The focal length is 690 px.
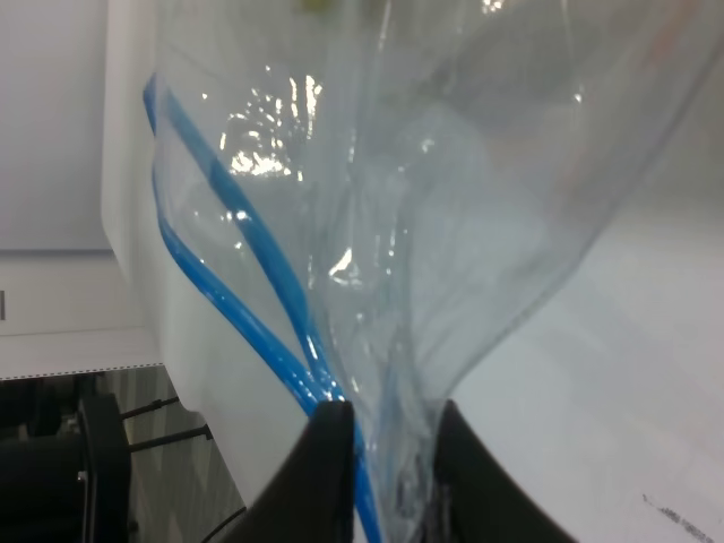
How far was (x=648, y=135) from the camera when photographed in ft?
0.533

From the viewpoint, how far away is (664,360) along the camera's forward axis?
0.153 meters

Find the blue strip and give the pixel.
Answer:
[229,302]

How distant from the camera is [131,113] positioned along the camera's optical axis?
627mm

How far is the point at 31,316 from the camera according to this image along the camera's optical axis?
50.90 inches

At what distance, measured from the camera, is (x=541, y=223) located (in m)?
0.196

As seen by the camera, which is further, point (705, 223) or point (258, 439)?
point (258, 439)

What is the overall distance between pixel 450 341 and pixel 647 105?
0.318ft

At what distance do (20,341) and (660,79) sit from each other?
137.5cm

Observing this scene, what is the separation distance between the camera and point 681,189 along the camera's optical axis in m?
0.149

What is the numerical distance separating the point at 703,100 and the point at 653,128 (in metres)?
0.018

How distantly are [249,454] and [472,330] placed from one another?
8.45 inches

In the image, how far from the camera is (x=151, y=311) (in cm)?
59.5

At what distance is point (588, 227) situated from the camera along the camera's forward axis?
0.574ft

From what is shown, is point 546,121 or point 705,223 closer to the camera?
point 705,223

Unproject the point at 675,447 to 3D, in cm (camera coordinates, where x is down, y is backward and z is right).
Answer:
(3.8, -15.1, 6.8)

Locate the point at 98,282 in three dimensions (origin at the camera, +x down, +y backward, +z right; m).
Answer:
(0.018, -1.291, -0.494)

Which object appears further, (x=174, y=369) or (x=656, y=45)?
(x=174, y=369)
